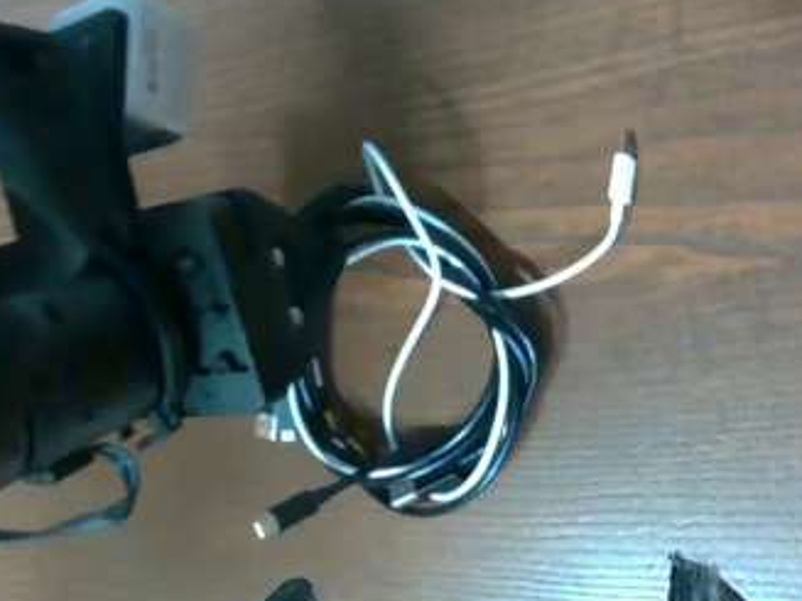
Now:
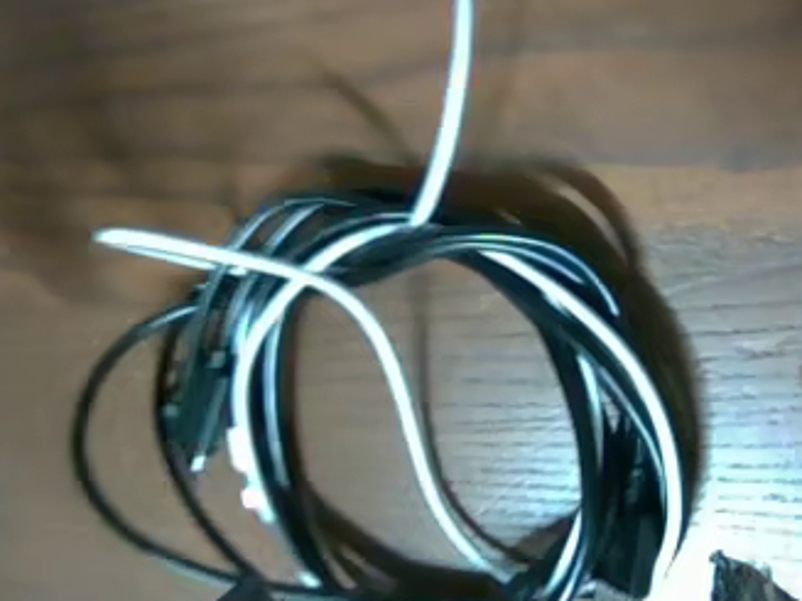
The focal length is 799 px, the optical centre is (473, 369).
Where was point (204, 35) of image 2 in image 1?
[465, 131]
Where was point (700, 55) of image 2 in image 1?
out of view
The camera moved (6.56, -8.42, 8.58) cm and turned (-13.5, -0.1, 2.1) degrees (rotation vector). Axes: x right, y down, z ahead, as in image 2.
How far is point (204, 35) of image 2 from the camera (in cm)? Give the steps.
Same point in image 1: (465, 131)
Lens distortion: small
Corrected for the turn = (465, 131) rotated by (13.5, 0.1, -2.1) degrees = (452, -93)
Parallax in x = 452 - 204 = 248 px
Pixels from centre = 452 - 473 = -21 px
Depth = (focal length × move right - pixels from centre × move ahead) / parallax = (799 × 6.56 - (-21) × 8.58) / 248 = (5241.44 - (-180.18)) / 248 = 5421.62 / 248 = 21.9 cm
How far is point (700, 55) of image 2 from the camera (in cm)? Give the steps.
Same point in image 1: out of view, so can't triangulate
Estimated depth ≈ 16.6 cm
